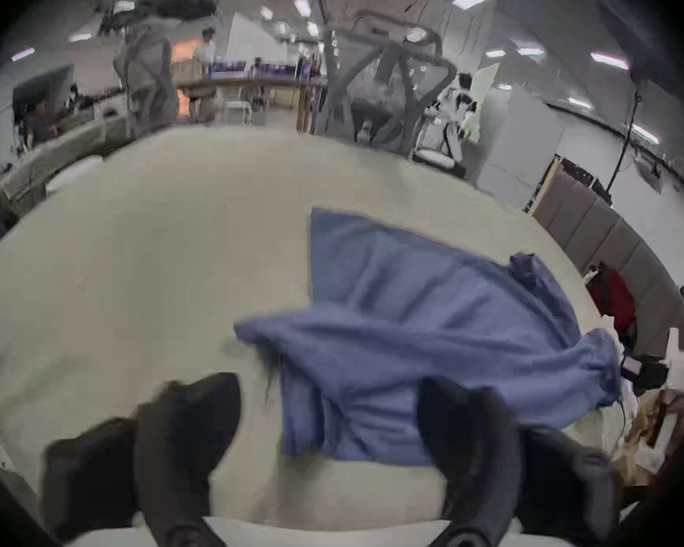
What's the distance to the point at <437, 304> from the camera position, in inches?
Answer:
10.4 in from the camera.
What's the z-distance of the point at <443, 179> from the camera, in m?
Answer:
The point at <443, 179> sits about 0.816 m away.
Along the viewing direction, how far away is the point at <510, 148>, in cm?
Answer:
The depth is 219.7 cm.
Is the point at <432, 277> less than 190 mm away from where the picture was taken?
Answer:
No
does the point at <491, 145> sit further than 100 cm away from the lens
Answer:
Yes
